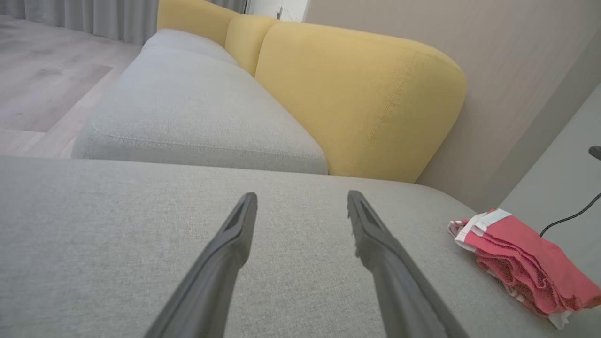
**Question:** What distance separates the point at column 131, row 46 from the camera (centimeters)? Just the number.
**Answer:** 252

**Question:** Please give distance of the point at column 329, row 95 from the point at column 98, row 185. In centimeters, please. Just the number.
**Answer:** 64

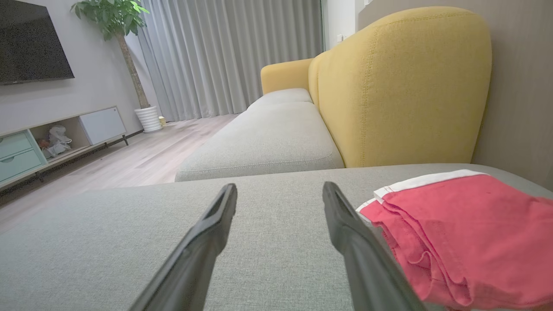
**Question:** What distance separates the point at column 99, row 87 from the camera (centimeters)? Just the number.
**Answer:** 267

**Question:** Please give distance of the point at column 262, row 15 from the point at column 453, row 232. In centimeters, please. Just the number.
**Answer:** 394

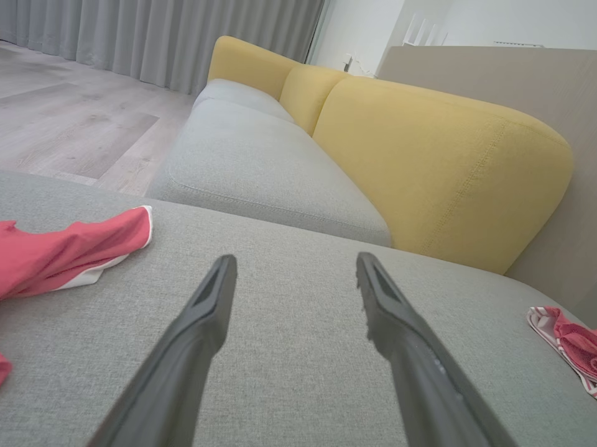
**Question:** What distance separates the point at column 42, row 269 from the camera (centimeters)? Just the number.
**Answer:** 21

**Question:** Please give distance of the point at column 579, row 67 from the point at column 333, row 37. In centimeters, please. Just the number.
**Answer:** 234

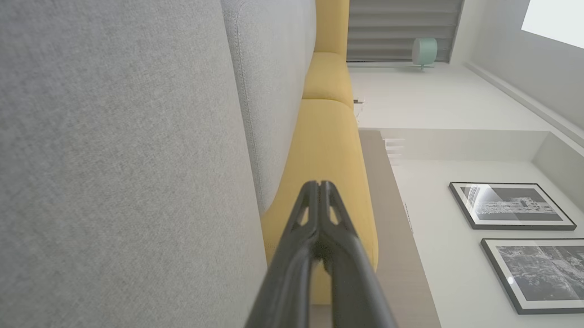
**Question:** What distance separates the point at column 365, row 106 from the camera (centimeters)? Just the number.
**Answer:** 238

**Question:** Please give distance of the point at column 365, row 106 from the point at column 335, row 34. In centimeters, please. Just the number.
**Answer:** 82

